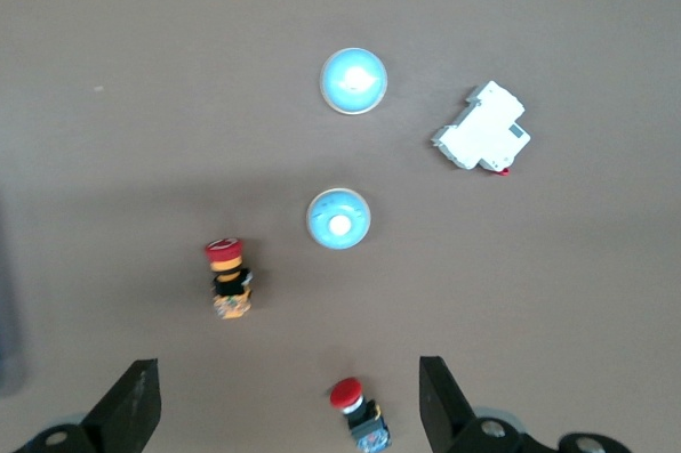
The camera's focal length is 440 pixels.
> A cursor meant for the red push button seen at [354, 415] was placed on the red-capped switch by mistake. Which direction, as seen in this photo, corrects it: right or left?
Right
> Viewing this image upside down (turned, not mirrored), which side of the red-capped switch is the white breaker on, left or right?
Left
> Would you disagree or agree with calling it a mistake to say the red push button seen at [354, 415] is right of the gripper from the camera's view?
Disagree
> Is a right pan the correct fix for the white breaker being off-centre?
Yes
